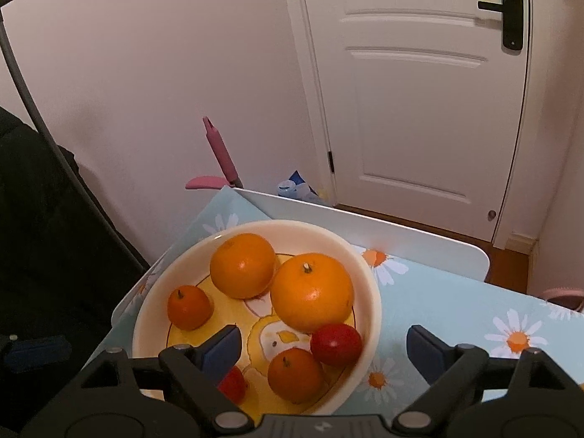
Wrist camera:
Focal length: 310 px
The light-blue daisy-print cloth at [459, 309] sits 24 cm from the camera.
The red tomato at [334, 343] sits 19 cm from the camera.
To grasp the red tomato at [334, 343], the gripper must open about 3 cm.
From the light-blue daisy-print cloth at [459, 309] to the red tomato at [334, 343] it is 12 cm.
